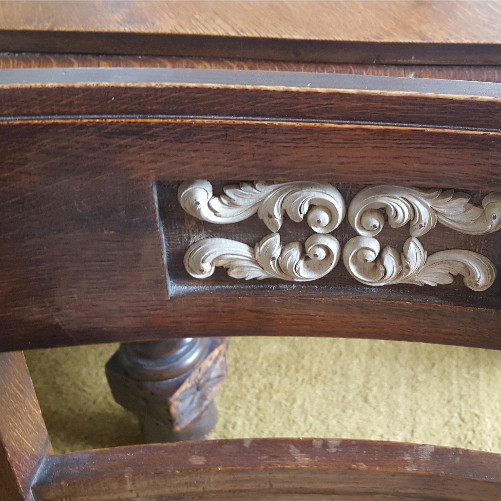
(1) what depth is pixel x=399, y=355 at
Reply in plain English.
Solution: Depth: 112.2 cm.
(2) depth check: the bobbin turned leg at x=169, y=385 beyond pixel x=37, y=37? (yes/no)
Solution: yes
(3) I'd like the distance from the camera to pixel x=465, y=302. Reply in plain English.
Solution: 43.9 cm, roughly.
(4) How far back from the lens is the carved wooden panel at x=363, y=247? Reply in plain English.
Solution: Depth: 41.9 cm.
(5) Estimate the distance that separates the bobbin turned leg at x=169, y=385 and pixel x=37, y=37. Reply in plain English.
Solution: Just about 39.4 cm.
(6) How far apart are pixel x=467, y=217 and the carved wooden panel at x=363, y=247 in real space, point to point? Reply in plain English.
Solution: Close to 5.2 cm.
